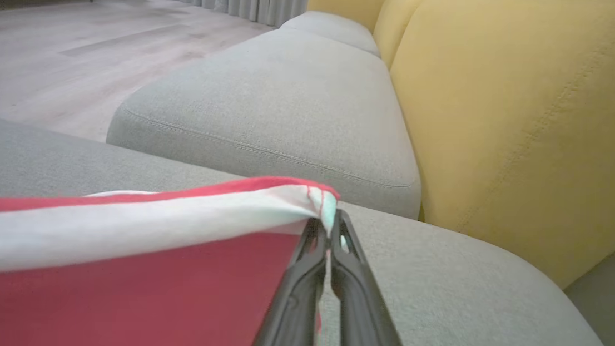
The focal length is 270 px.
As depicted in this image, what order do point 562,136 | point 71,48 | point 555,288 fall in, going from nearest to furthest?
point 555,288 < point 562,136 < point 71,48

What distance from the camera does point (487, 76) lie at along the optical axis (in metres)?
0.456

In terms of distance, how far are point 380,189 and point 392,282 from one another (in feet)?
0.758

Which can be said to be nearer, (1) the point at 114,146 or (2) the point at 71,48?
(1) the point at 114,146

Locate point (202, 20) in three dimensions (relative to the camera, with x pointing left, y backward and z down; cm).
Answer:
(95.8, -267.9, -139.2)

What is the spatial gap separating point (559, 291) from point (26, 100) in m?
1.567

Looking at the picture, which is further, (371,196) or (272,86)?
(272,86)

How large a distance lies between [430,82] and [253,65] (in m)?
0.454

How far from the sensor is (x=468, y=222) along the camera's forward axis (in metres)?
0.433

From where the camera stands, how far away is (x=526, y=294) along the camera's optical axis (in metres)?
0.258

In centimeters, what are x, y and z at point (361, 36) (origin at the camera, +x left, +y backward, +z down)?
(-33.3, -172.2, -82.8)

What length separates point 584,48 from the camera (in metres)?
0.308

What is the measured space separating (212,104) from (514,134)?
46.8 cm

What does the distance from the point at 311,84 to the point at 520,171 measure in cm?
44.9

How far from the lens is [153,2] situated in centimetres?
290.4

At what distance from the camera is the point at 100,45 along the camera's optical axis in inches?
63.78

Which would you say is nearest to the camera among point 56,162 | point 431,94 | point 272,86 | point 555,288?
point 56,162

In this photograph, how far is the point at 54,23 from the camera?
176.9 cm

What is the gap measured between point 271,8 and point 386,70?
8.554 ft

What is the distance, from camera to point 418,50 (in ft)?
3.051

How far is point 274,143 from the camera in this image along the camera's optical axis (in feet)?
1.479

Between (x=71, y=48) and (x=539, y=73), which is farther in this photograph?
(x=71, y=48)

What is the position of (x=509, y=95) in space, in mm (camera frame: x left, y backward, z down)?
(-297, -389, -114)
